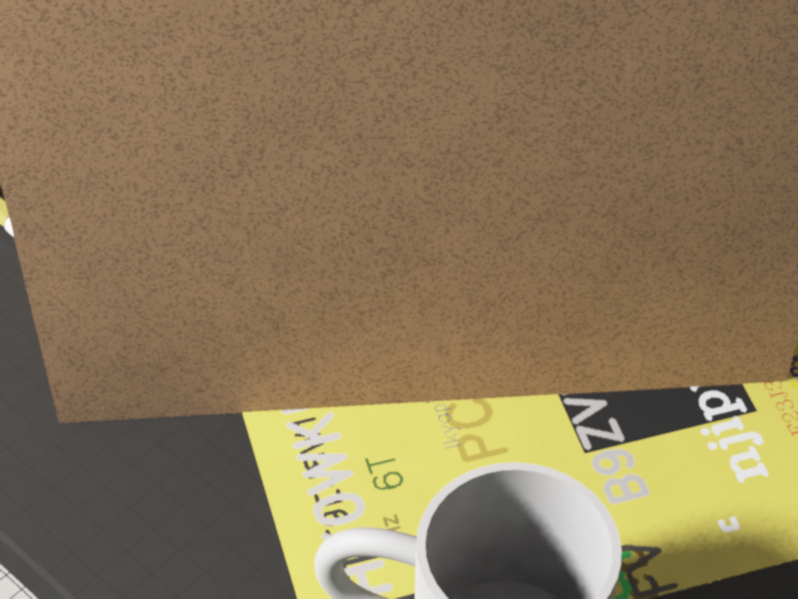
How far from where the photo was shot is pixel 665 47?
0.57 metres

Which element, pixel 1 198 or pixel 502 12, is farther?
pixel 1 198

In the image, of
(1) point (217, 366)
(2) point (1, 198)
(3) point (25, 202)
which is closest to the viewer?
(3) point (25, 202)

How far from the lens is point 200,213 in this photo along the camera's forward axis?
61.2 cm

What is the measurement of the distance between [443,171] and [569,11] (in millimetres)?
80

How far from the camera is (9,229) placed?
29.90 inches

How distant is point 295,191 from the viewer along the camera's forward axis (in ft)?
1.99

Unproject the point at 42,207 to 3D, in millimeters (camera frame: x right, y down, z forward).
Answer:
(-126, -32, 603)

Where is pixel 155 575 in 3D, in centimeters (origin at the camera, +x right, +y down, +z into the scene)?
(-9.3, 10.5, 65.1)

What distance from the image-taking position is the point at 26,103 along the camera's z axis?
22.30 inches

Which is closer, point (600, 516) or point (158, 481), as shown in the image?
point (600, 516)

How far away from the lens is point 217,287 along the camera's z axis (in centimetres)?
64.2

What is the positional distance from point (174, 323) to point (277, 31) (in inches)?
5.88

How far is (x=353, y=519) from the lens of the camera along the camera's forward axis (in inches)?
26.26

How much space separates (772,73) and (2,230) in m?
0.36

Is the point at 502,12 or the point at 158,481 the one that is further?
the point at 158,481

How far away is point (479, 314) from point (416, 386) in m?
0.05

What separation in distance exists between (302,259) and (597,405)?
0.487 ft

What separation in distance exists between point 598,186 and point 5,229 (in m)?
0.29

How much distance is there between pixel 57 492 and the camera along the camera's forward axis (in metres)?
0.68

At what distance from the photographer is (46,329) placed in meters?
0.65

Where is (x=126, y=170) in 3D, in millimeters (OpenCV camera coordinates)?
(-94, -45, 593)

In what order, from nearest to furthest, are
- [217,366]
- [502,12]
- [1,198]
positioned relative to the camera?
[502,12] → [217,366] → [1,198]
